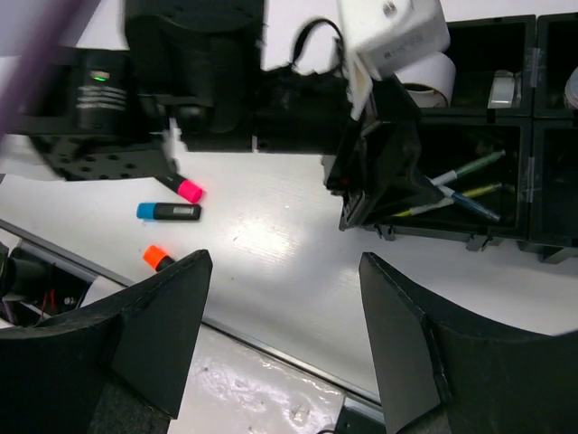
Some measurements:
the surface at <302, 147> vs the surface at <240, 250> farther - The surface at <240, 250>.
the surface at <267, 298> depth value - 44 cm.
distance the surface at <365, 365> to the surface at <240, 250> - 21 cm.
camera proximity the surface at <189, 105> vs the surface at <208, 22> - The surface at <208, 22>.
